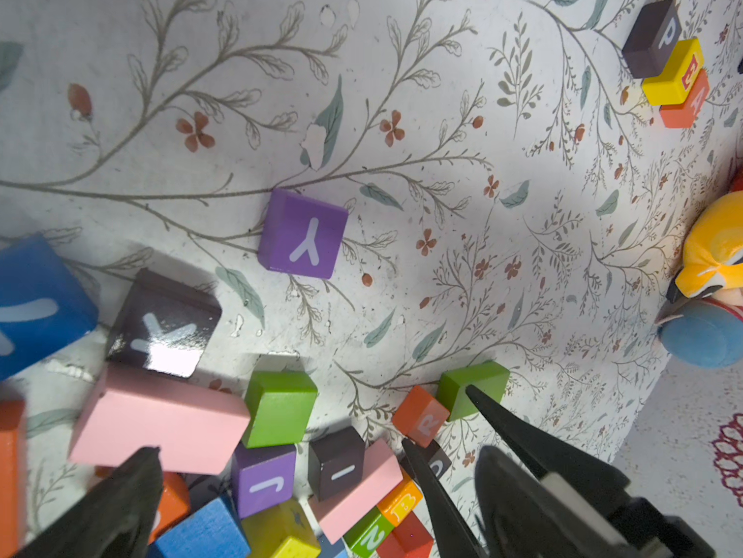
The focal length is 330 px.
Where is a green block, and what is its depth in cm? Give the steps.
Location: (282, 393)
Edges: (248, 408), (311, 413)
Size in the image = √((311 − 248)² + (413 − 408)²) = 63 px
Real size ≈ 3.0 cm
Distance from the camera = focal length × real size / size in the image = 330 × 3.0 / 63 = 15.7 cm
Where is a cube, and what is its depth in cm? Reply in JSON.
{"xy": [167, 319], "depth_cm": 11.5}
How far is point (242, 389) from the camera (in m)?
0.156
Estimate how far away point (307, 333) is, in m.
0.165
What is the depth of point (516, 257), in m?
0.233
